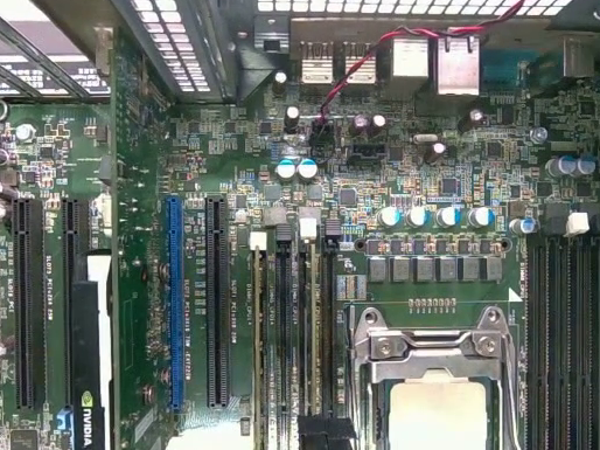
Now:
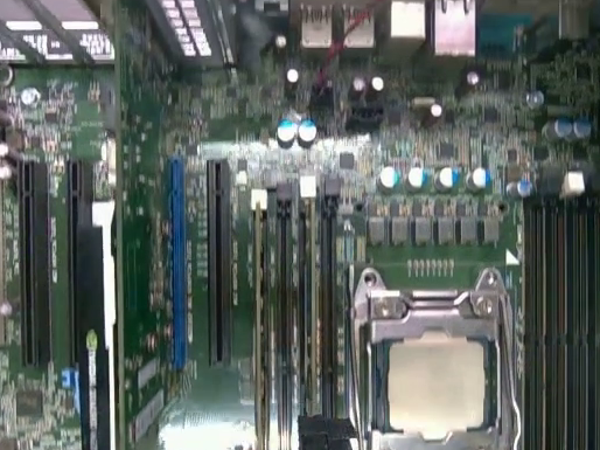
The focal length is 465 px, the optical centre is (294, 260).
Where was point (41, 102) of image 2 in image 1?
[36, 137]
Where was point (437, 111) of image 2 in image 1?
[439, 149]
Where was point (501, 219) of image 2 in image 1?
[504, 256]
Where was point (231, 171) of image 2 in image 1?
[230, 208]
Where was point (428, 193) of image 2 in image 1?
[430, 230]
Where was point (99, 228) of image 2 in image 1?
[95, 284]
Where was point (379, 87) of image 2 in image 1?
[381, 123]
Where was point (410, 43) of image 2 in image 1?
[412, 82]
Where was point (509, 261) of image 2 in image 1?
[512, 298]
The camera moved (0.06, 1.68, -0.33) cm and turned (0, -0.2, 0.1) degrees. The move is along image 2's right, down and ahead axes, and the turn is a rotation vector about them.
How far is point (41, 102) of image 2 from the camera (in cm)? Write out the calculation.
Match in image 1: (36, 137)
Lens distortion: small
Corrected for the turn = (36, 137) rotated by (0, 0.2, -0.1) degrees = (38, 138)
Disparity in y = 138 − 102 = 36 px
Pixels from centre = 138 − 260 = -122 px
Depth = (focal length × move down − pixels from centre × move ahead) / disparity = (465 × 1.68 − (-122) × (-0.33)) / 36 = (781.2 − 40.26) / 36 = 740.94 / 36 = 20.6 cm
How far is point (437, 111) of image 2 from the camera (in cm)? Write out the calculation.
Match in image 1: (439, 149)
Lens distortion: small
Corrected for the turn = (439, 149) rotated by (0, 0.2, -0.1) degrees = (441, 149)
Disparity in y = 149 − 111 = 38 px
Pixels from centre = 149 − 260 = -111 px
Depth = (focal length × move down − pixels from centre × move ahead) / disparity = (465 × 1.68 − (-111) × (-0.33)) / 38 = (781.2 − 36.63) / 38 = 744.57 / 38 = 19.6 cm
